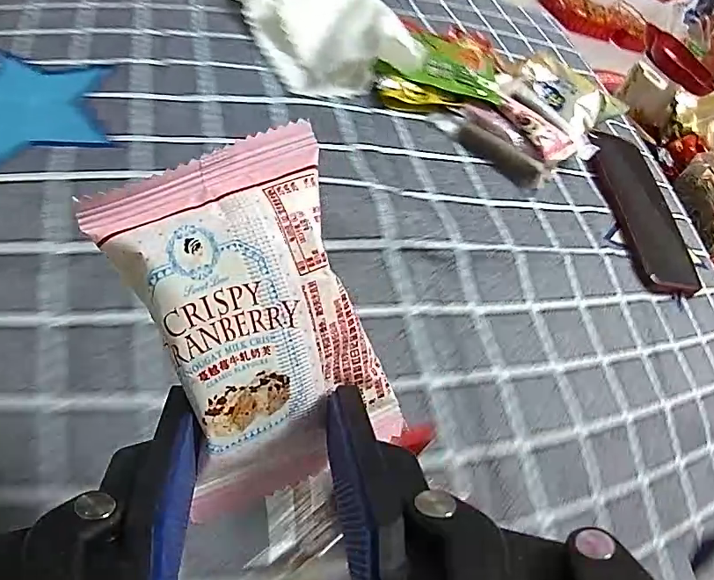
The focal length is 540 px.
From the camera's viewpoint, the closer of the grey checked tablecloth at (495, 337) and pixel (433, 526) is pixel (433, 526).
From the viewpoint of this photo, pixel (650, 534) is 9.8 inches away.
The photo places pixel (178, 222) at a depth of 3.8 inches.
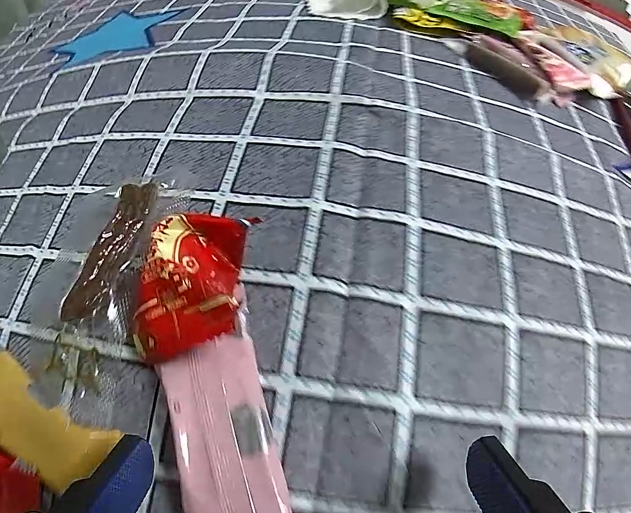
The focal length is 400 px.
From the camera's viewpoint, the closer of the pink sachet at (229, 434) and pixel (472, 138) is the pink sachet at (229, 434).
From the viewpoint of this photo, the small red packet at (184, 290) is 4.7 inches away.
The photo places the grey checked cloth at (434, 210) at a depth of 6.7 inches.
